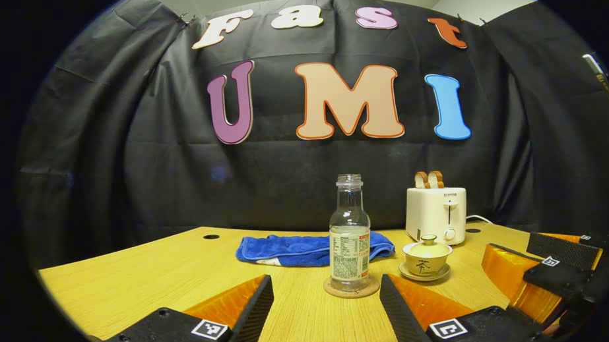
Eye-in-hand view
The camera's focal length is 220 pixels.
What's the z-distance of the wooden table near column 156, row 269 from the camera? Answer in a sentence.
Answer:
It's 329 mm away.
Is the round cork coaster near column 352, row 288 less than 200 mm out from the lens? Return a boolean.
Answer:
false
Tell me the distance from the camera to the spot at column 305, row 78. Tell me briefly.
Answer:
Roughly 724 mm.
